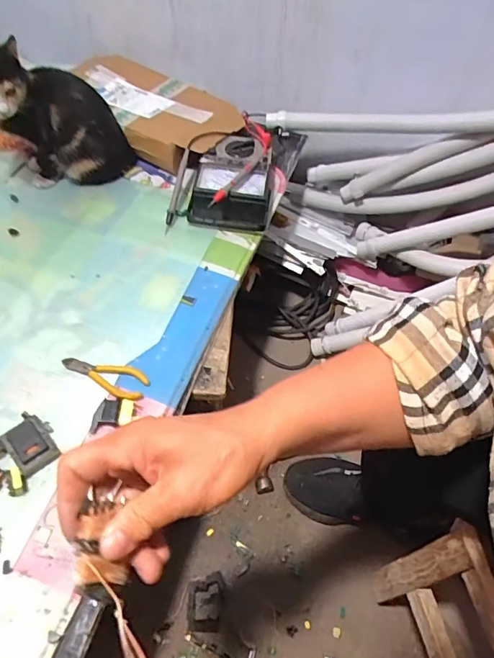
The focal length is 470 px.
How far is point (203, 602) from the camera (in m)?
0.676
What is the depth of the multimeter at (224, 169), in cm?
72.6
